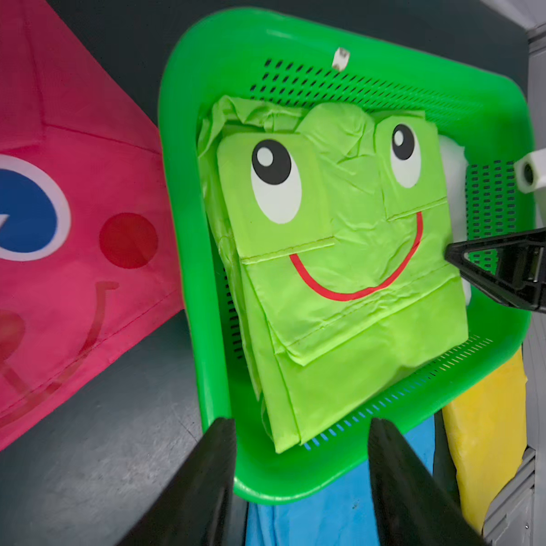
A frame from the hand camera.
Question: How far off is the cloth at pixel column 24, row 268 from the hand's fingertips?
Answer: 0.184 meters.

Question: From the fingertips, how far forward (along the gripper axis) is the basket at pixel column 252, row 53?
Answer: 0.120 meters.

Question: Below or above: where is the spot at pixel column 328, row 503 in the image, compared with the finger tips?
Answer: Below.

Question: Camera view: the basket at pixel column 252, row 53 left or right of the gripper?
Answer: Left.

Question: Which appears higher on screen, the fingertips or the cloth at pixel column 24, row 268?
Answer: The cloth at pixel column 24, row 268.

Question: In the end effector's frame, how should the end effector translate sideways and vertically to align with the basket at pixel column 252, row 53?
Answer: Left 0.026 meters / up 0.108 meters.

